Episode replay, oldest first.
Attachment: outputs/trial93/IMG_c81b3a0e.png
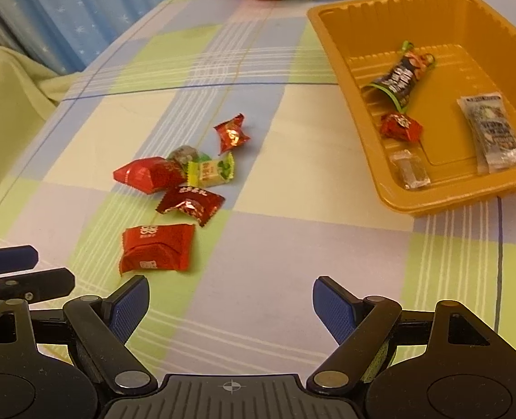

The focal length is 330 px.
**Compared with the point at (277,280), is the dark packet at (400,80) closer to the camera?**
No.

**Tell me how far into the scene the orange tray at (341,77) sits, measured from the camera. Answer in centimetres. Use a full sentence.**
By my estimate, the orange tray at (341,77) is 24.8 centimetres from the camera.

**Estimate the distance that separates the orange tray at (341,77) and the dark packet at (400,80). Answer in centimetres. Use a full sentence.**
From the orange tray at (341,77) to the dark packet at (400,80) it is 8.7 centimetres.

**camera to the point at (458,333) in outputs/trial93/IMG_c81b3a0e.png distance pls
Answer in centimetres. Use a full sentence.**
The point at (458,333) in outputs/trial93/IMG_c81b3a0e.png appears at a camera distance of 7.8 centimetres.

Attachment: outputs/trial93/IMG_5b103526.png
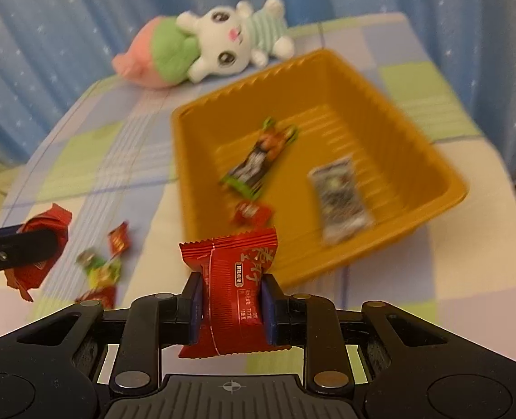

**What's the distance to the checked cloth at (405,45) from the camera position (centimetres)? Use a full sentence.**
From where the picture was taken, the checked cloth at (405,45) is about 46.8 centimetres away.

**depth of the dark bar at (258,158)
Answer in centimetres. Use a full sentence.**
From the viewpoint of this photo, the dark bar at (258,158) is 35.8 centimetres away.

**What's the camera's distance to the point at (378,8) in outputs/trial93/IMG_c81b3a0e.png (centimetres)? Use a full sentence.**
The distance between the lens and the point at (378,8) in outputs/trial93/IMG_c81b3a0e.png is 31.4 centimetres.

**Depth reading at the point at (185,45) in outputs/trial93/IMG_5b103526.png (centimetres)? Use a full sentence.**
Along the camera's viewing axis, the point at (185,45) in outputs/trial93/IMG_5b103526.png is 52.3 centimetres out.

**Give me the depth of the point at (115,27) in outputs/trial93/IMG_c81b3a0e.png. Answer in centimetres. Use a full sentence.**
The point at (115,27) in outputs/trial93/IMG_c81b3a0e.png lies at roughly 92.2 centimetres from the camera.

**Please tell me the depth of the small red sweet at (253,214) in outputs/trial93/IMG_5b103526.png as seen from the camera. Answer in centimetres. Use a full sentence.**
The small red sweet at (253,214) in outputs/trial93/IMG_5b103526.png lies at roughly 32.4 centimetres from the camera.

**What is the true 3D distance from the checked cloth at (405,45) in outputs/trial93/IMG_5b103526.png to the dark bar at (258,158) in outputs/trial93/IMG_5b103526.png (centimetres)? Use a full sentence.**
The checked cloth at (405,45) in outputs/trial93/IMG_5b103526.png and the dark bar at (258,158) in outputs/trial93/IMG_5b103526.png sit about 33.7 centimetres from each other.

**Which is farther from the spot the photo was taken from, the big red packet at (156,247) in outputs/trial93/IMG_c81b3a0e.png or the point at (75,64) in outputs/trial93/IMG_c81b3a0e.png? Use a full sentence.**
Between the big red packet at (156,247) in outputs/trial93/IMG_c81b3a0e.png and the point at (75,64) in outputs/trial93/IMG_c81b3a0e.png, the greater distance from the camera belongs to the point at (75,64) in outputs/trial93/IMG_c81b3a0e.png.

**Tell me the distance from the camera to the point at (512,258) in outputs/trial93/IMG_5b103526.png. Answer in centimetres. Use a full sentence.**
The camera is separated from the point at (512,258) in outputs/trial93/IMG_5b103526.png by 22.6 centimetres.

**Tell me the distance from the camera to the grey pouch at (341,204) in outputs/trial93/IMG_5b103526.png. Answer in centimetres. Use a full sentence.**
Relative to the camera, the grey pouch at (341,204) in outputs/trial93/IMG_5b103526.png sits at a depth of 29.1 centimetres.

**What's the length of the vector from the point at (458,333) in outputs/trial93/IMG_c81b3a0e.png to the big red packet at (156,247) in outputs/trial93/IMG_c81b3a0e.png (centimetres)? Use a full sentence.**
Between the point at (458,333) in outputs/trial93/IMG_c81b3a0e.png and the big red packet at (156,247) in outputs/trial93/IMG_c81b3a0e.png, the distance is 22.3 centimetres.

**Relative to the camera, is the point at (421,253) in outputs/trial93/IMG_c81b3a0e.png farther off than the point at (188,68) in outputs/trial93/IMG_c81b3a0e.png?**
No.

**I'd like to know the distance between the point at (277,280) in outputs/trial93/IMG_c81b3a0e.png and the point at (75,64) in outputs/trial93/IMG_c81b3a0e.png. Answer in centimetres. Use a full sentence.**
The segment joining the point at (277,280) in outputs/trial93/IMG_c81b3a0e.png and the point at (75,64) in outputs/trial93/IMG_c81b3a0e.png has a length of 132.0 centimetres.

